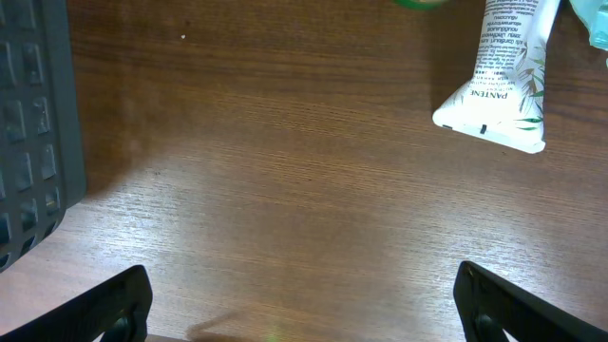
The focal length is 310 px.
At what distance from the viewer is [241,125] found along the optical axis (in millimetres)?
270

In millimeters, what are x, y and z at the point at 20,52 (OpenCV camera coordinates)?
(-190, -79, 204)

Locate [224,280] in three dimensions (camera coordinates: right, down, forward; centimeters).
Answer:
(-8.5, 11.5, 32.5)

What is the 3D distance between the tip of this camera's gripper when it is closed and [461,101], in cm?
18.5

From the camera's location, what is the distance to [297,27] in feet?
0.788

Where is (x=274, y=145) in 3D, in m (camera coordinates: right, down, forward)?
(-0.027, -0.023, 0.272)

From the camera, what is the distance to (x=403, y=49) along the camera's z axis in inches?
9.38

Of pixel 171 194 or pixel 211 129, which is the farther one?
pixel 171 194

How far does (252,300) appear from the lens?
1.081ft

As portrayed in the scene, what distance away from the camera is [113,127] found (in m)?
0.281

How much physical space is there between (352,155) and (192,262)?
0.656ft

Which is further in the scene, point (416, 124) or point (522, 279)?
point (522, 279)

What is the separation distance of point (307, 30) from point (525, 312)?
22.9cm

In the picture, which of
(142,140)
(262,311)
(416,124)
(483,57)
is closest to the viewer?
(483,57)

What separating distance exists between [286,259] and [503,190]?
20.8 cm

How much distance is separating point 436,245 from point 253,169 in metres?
0.185

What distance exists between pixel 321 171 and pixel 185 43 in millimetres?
156

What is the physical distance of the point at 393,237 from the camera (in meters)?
0.290

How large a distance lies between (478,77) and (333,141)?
0.381 feet

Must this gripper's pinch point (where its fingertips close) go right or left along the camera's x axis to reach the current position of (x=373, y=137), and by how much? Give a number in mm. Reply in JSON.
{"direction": "right", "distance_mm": 59}

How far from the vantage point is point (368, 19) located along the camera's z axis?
0.767ft

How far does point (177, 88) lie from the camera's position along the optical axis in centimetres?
26.4

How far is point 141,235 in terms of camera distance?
31.6 cm

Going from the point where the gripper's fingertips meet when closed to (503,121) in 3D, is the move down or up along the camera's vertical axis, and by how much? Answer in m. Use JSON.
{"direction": "up", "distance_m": 0.068}

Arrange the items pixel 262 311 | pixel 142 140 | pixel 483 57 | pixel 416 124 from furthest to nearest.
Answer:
pixel 262 311 > pixel 142 140 > pixel 416 124 > pixel 483 57

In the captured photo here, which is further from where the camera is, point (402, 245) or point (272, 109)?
point (402, 245)

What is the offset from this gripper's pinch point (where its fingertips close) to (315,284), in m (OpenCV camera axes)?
(0.012, 0.082, 0.220)
